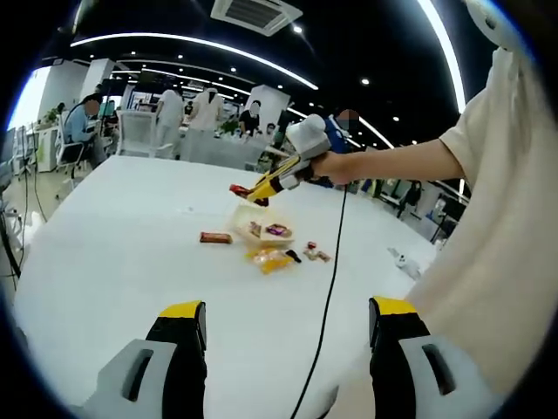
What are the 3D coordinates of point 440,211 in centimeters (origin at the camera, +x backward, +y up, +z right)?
(-380.0, 9.2, 439.2)

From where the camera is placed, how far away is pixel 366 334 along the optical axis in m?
0.310

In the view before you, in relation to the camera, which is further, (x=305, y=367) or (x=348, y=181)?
(x=348, y=181)

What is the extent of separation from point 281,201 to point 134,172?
2.322ft

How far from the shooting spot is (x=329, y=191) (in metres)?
1.512

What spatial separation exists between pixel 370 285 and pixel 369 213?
3.227 feet

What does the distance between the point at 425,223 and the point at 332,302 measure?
510.3 cm

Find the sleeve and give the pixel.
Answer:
(475, 129)

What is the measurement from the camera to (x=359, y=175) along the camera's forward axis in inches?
13.07

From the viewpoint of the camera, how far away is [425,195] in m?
4.380

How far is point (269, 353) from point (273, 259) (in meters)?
0.231

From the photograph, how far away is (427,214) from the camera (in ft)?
13.390

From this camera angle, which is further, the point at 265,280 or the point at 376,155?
the point at 265,280

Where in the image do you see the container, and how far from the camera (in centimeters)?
(262, 229), 56.2 centimeters

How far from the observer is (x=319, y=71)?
3.241m

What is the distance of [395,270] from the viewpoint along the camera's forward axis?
2.058ft

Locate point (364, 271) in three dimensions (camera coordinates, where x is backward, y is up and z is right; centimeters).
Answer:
(-55.4, -18.6, 26.8)

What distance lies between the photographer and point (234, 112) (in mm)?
5349

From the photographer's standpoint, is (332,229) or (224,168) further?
(224,168)
